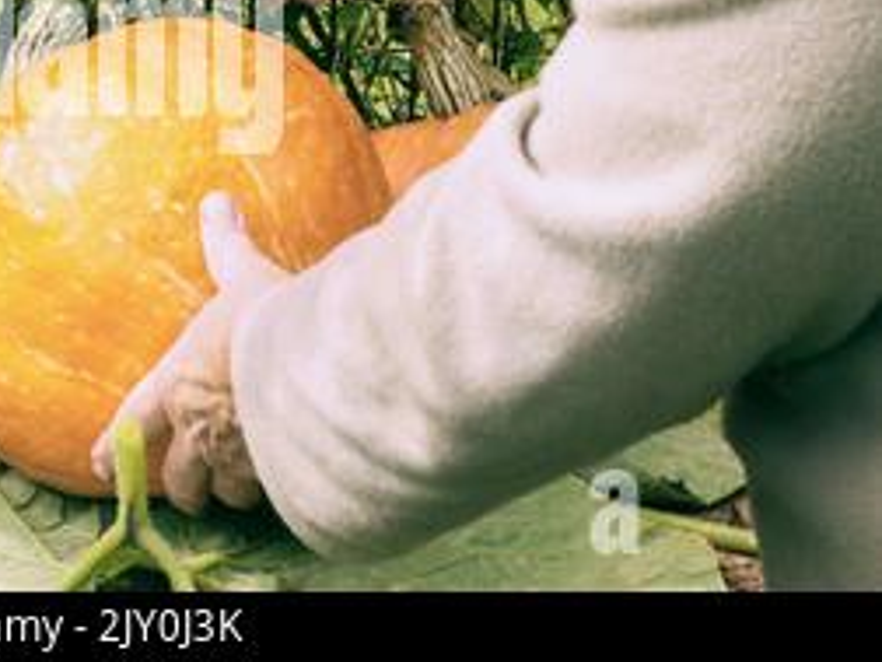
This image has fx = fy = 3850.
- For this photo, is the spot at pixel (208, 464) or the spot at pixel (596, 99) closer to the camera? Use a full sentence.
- Looking at the spot at pixel (208, 464) and the spot at pixel (596, 99), the camera sits closer to the spot at pixel (596, 99).
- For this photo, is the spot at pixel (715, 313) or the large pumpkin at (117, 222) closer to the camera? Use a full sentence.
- Looking at the spot at pixel (715, 313) and the large pumpkin at (117, 222), the camera sits closer to the spot at pixel (715, 313).
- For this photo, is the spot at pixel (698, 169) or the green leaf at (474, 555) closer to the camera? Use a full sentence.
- Looking at the spot at pixel (698, 169) and the green leaf at (474, 555), the camera sits closer to the spot at pixel (698, 169).
